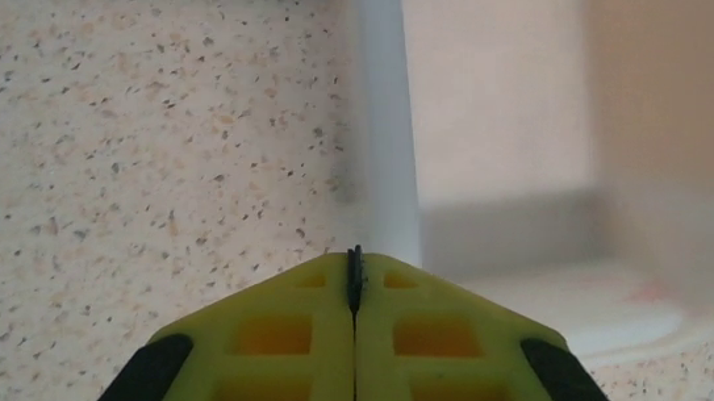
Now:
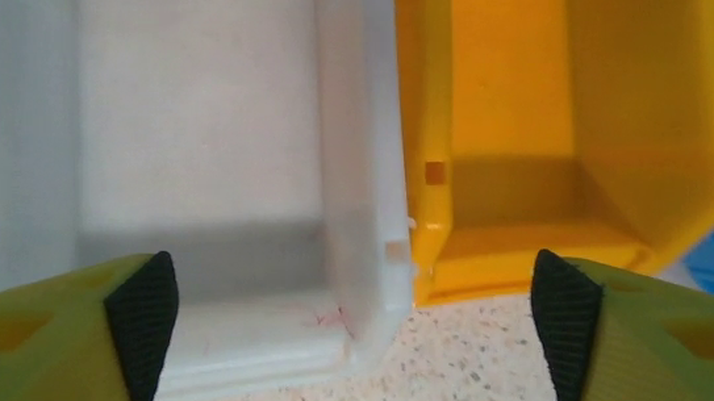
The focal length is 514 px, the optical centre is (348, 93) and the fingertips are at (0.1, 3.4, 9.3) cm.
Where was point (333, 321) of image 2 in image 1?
[659, 297]
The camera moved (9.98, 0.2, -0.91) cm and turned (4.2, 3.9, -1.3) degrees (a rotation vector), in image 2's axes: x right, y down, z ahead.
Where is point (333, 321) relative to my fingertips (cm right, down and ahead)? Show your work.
In image 1: (659, 297)
Lens distortion: small
Without the rotation = (659, 297) rotated by (-4.2, -3.9, 1.3) degrees = (617, 340)
Parallax in x = 617 - 333 = 284 px
Pixels from centre = 617 - 348 = 269 px
Depth = (focal length * move right - pixels from centre * move ahead) / parallax = (514 * 9.98 - 269 * (-0.91)) / 284 = (5129.72 - (-244.79)) / 284 = 5374.51 / 284 = 18.9 cm
Right of the camera = (x - centre x) * depth / focal length = (333 - 348) * 18.9 / 514 = -0.6 cm
Down from the camera = (y - centre y) * depth / focal length = (321 - 93) * 18.9 / 514 = 8.4 cm
From the fingertips = (right, down, depth) - fingertips = (-0.6, 8.4, 18.9) - (0.1, 3.4, 9.3) = (-0.7, 5.0, 9.6) cm
Between the fingers? no
